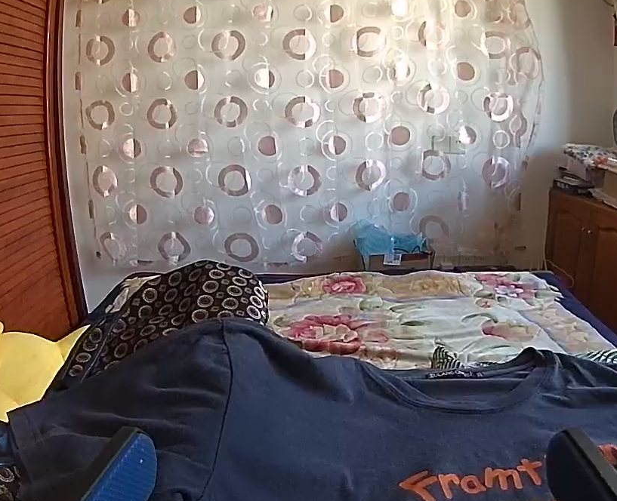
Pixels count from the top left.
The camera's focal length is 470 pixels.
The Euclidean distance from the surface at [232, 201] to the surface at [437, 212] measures 3.0 feet.
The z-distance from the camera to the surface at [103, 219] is 6.7 feet.
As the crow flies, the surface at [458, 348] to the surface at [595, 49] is 6.3 feet.
